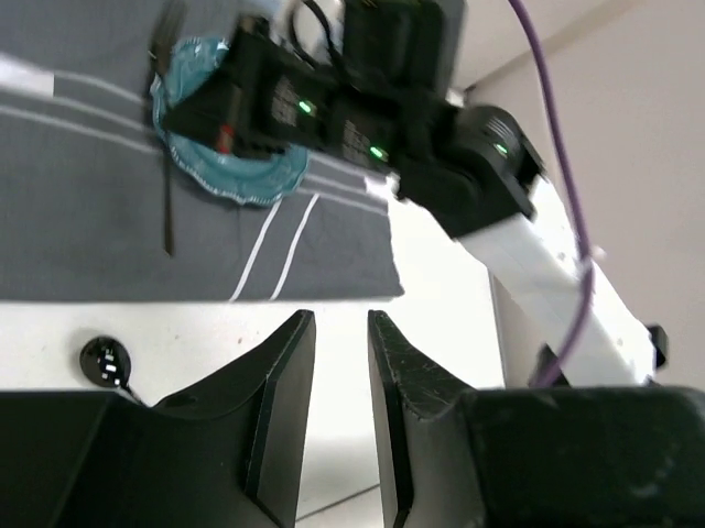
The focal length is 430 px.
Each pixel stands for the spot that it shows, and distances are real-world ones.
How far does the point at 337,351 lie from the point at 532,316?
0.303 meters

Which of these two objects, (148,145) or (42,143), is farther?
(148,145)

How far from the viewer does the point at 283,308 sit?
1.733 ft

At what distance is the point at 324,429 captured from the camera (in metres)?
0.541

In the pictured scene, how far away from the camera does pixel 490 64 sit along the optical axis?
912 millimetres

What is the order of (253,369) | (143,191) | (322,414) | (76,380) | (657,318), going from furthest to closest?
(657,318) > (322,414) > (143,191) > (76,380) > (253,369)

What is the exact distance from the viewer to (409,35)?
9.55 inches

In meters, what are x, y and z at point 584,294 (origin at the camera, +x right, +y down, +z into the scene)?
(0.160, 0.017, 0.299)

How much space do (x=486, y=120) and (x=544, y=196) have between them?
6.7 centimetres

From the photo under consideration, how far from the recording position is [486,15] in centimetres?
76.7

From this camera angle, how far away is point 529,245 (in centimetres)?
28.6

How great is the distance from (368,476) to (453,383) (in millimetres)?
557

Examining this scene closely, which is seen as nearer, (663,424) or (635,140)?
(663,424)

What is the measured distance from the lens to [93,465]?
33 mm

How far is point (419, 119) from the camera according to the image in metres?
0.265

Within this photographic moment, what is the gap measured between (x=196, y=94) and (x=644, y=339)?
0.408 meters

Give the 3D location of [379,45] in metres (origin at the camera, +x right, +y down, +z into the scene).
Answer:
(0.014, -0.129, 0.246)

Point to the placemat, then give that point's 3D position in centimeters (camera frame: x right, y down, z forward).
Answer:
(99, 253), at (-23.7, -1.5, 39.6)
